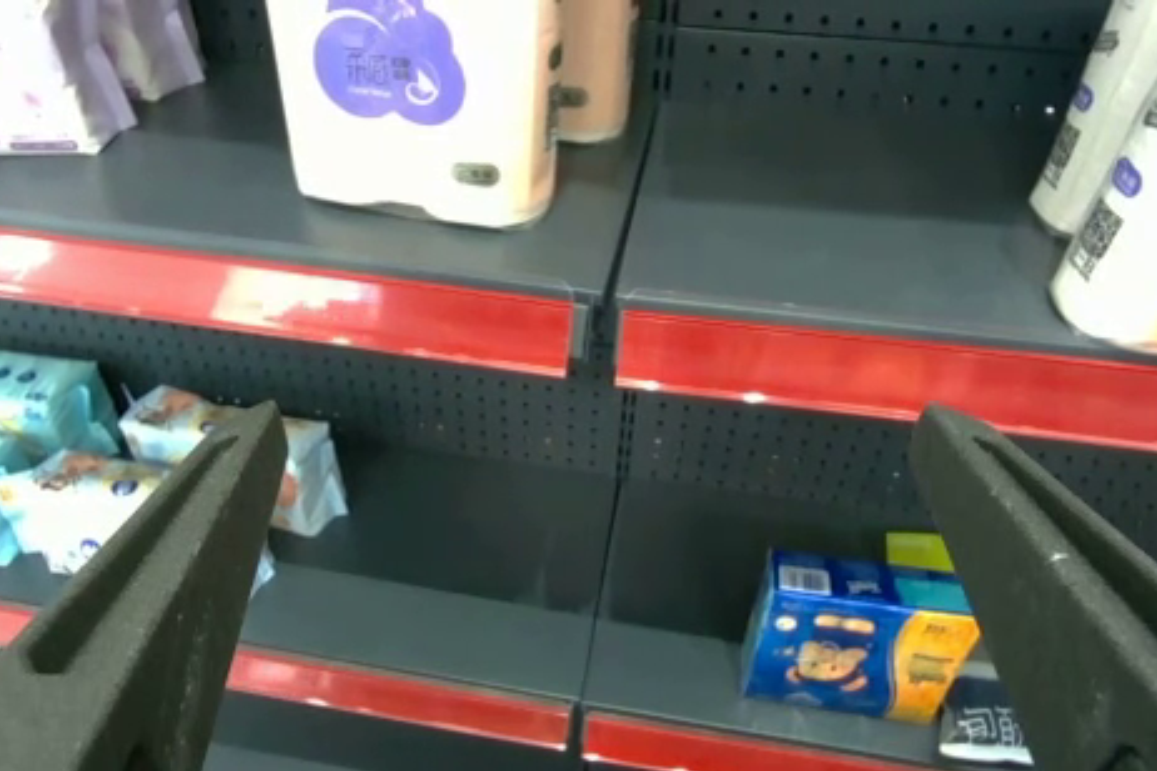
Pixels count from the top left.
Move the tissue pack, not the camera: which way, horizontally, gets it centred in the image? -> left
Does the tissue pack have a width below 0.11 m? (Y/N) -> N
